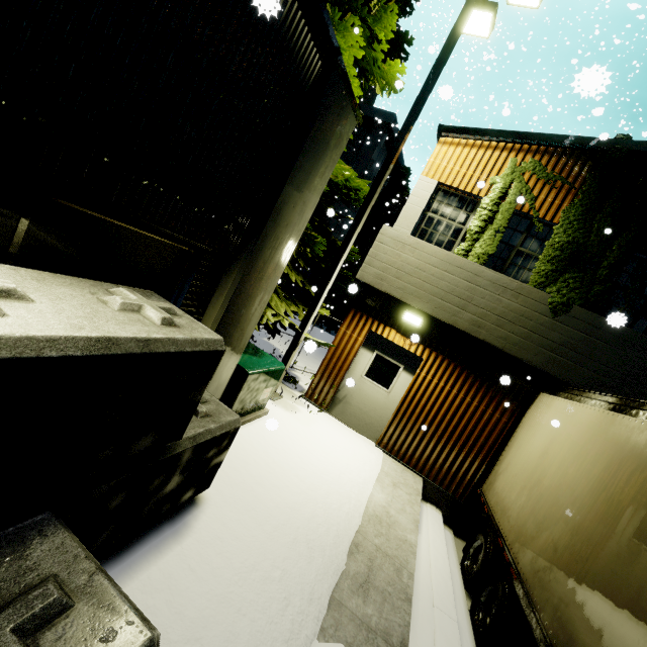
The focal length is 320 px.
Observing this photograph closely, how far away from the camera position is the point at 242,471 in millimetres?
4539

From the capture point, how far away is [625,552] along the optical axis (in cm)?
302

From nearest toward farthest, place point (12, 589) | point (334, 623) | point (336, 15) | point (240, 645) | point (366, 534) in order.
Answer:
point (12, 589)
point (240, 645)
point (334, 623)
point (366, 534)
point (336, 15)

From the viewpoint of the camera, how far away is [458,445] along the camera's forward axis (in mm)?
7500

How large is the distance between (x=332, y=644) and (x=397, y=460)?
16.7ft

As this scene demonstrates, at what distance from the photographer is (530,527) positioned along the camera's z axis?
4660 mm

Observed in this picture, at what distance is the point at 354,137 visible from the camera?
25.1 metres

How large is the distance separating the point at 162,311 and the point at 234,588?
259 centimetres

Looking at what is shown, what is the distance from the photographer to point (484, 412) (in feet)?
24.1

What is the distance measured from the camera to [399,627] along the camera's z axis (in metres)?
3.61

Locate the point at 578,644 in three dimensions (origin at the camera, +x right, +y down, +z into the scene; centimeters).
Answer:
(234, 294, 296)

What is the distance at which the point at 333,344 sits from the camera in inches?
339

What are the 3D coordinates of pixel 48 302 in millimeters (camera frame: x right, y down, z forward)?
(-1458, -110, 1712)

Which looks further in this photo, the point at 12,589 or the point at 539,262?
the point at 539,262

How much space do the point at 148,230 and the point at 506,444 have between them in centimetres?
786

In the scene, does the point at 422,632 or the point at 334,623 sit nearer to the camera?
the point at 334,623

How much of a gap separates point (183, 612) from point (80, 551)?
1511 millimetres

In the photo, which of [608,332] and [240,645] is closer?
[240,645]

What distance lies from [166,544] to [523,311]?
745 cm

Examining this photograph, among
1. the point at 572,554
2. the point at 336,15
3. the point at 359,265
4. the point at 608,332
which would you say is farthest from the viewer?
the point at 359,265

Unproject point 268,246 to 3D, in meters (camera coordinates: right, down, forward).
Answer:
(-0.71, -1.00, 4.18)

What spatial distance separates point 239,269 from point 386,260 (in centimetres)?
494

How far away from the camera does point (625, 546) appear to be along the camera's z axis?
120 inches
